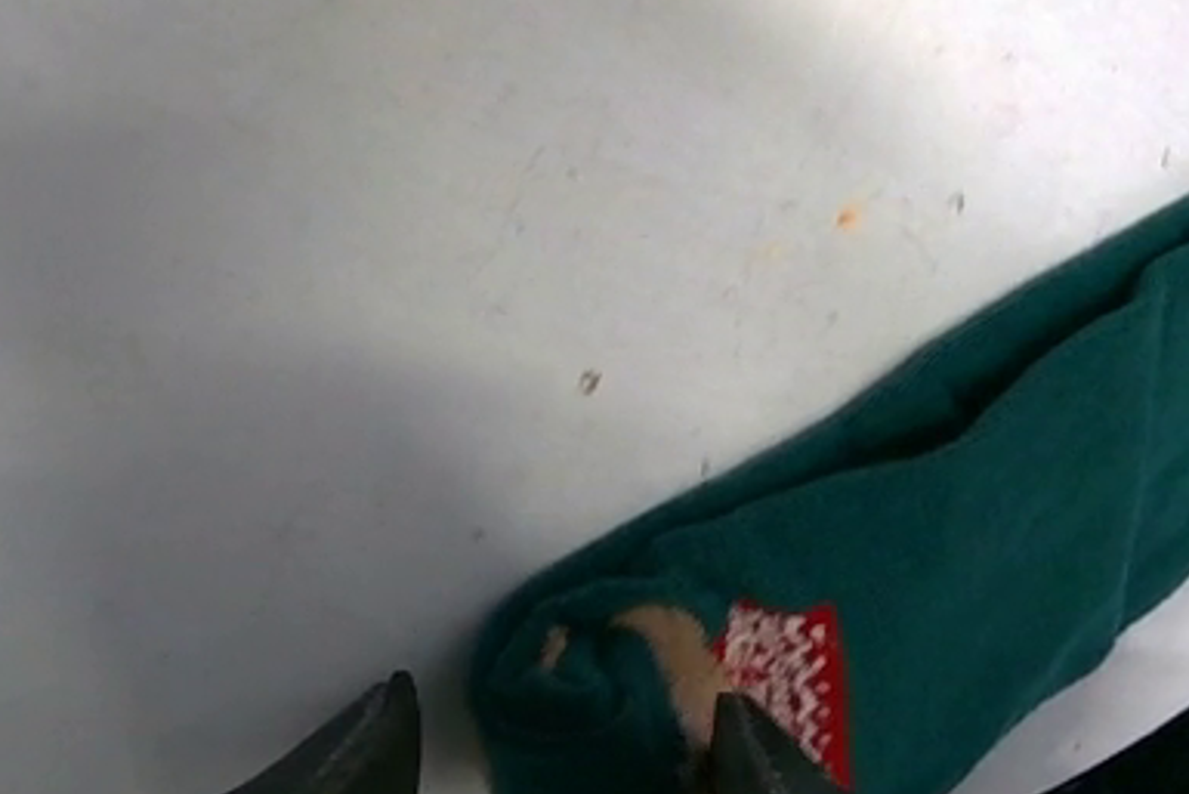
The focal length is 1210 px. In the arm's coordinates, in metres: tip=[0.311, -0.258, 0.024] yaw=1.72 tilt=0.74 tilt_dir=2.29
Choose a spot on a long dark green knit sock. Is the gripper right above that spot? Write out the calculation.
Long dark green knit sock: at (928, 563)
Spot straight below the gripper: (562, 713)
Offset right in the picture ≈ 0.070 m
Offset up in the picture ≈ -0.002 m
Picture right, in the arm's axes = (cos(yaw), sin(yaw)) = (cos(1.72), sin(1.72)) = (-0.149, 0.989)
Picture up, in the arm's axes = (-sin(yaw), cos(yaw)) = (-0.989, -0.149)
Move = offset right × picture right + offset up × picture up = 0.070 × (-0.149, 0.989) + (-0.002) × (-0.989, -0.149) = (-0.008, 0.070) m
Goal = tip + move = (0.311, -0.258) + (-0.008, 0.070) = (0.303, -0.188) m
Length of the move = √((-0.008)² + 0.070²) = 0.070 m
Lined up (within 0.02 m)? 0.070 ≥ 0.02, so no
